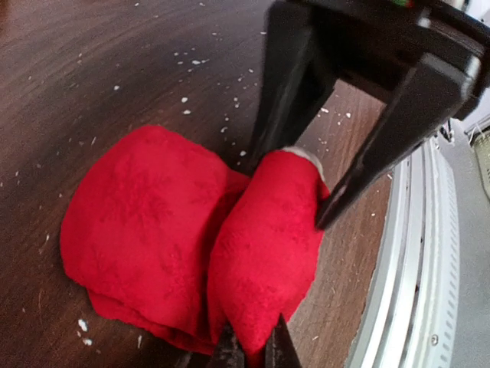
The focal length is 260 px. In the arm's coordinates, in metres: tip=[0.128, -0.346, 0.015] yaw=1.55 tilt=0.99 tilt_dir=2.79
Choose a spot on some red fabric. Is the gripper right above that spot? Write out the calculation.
Red fabric: pixel (148, 210)
Spot straight below the gripper: (254, 323)
Offset right in the picture ~ -0.046 m
Offset up in the picture ~ 0.039 m
Picture right, in the arm's axes = (cos(yaw), sin(yaw)) = (cos(1.55), sin(1.55)) = (0.021, 1.000)
Picture up, in the arm's axes = (-sin(yaw), cos(yaw)) = (-1.000, 0.021)
Move = offset right * picture right + offset up * picture up = -0.046 * (0.021, 1.000) + 0.039 * (-1.000, 0.021) = (-0.040, -0.045) m
Target = tip + move = (0.128, -0.346) + (-0.040, -0.045) = (0.088, -0.391) m
Length of the move = sqrt((-0.040)**2 + (-0.045)**2) = 0.060 m
Lined up (within 0.02 m)? 0.060 >= 0.02, so no
